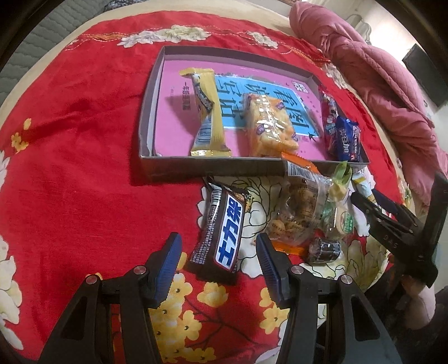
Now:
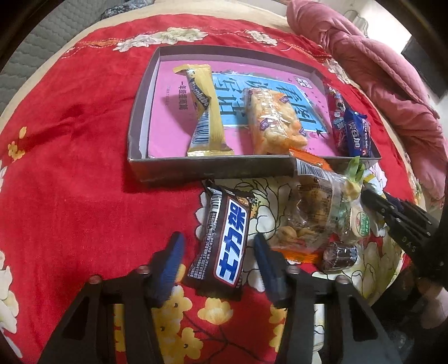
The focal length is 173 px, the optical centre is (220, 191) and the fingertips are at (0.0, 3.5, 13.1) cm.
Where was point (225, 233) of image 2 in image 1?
[224, 224]
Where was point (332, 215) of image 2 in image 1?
[317, 212]
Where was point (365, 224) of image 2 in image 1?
[349, 223]
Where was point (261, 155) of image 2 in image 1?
[257, 158]
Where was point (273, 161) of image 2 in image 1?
[267, 162]
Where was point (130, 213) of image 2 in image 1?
[138, 204]
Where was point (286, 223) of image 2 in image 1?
[276, 217]
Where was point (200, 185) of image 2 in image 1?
[201, 181]
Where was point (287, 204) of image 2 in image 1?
[278, 201]
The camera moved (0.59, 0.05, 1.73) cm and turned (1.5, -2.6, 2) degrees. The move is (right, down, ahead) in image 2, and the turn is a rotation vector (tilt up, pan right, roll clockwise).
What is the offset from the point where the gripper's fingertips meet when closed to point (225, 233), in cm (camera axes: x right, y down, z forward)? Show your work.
Match in image 1: (224, 224)
Lens distortion: small
Without the rotation = (224, 224) rotated by (-1.5, 2.6, -2) degrees = (233, 228)
Parallax in x = 233 - 225 = 8 px, too small to triangulate
Depth by eye ≈ 11.2 cm
Right of the camera = (x - centre x) · depth / focal length = (225 - 220) · 11.2 / 173 = 0.3 cm
Down from the camera = (y - centre y) · depth / focal length = (233 - 191) · 11.2 / 173 = 2.7 cm
From the fingertips = (right, down, depth) - fingertips = (0.3, 2.7, 11.2) - (0.0, 3.5, 13.1) = (0.3, -0.8, -1.9) cm
Between the fingers? maybe
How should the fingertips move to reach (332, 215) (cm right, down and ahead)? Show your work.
Match in image 1: (317, 212)
Lens distortion: too large to triangulate
Depth by eye ≈ 11.2 cm
Right of the camera ≈ 8.6 cm
Down from the camera ≈ 1.8 cm
From the fingertips = (right, down, depth) - fingertips = (8.6, 1.8, 11.2) - (0.0, 3.5, 13.1) = (8.6, -1.7, -1.9) cm
Between the fingers? no
